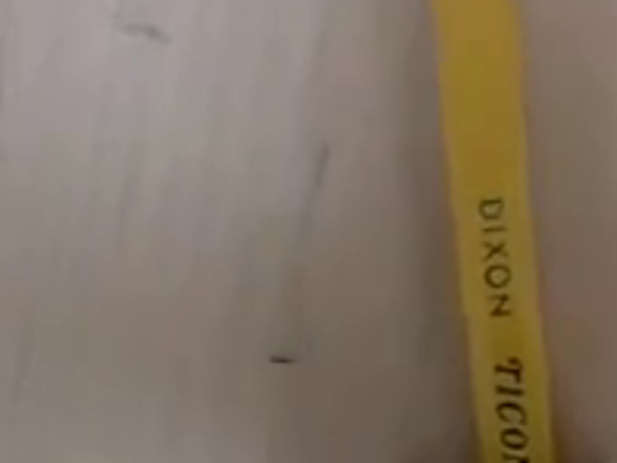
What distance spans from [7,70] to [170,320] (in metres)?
0.03

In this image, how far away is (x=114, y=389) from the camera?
97mm

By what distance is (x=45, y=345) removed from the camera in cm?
9.7

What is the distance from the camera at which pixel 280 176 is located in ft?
0.30

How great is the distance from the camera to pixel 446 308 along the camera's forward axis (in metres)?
0.09

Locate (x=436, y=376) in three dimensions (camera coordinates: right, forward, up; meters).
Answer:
(0.012, 0.094, -0.014)

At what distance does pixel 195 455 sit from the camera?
0.10 metres

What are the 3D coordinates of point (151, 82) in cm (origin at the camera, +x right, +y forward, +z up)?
(-1.3, 9.2, 1.3)

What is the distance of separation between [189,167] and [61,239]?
0.045 feet

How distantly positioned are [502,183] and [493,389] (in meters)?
0.02

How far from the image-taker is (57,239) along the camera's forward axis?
0.313 ft

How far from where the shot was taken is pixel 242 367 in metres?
0.10

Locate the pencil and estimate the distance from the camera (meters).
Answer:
(490, 326), 0.091 meters

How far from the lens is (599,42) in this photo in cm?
8.7
